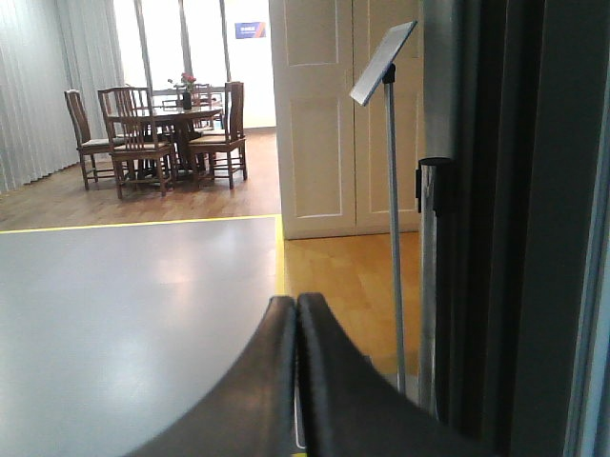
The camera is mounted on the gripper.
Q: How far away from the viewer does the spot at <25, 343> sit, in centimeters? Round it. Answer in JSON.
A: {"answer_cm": 202}
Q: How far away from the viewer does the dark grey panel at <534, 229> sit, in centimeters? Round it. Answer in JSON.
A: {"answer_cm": 34}
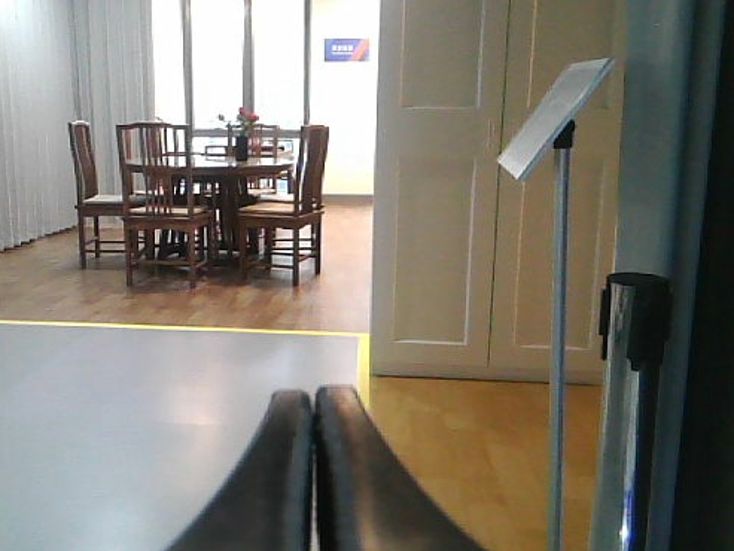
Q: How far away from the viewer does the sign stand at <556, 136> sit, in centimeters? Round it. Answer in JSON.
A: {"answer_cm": 110}
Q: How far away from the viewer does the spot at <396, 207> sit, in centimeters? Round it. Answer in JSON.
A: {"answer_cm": 287}
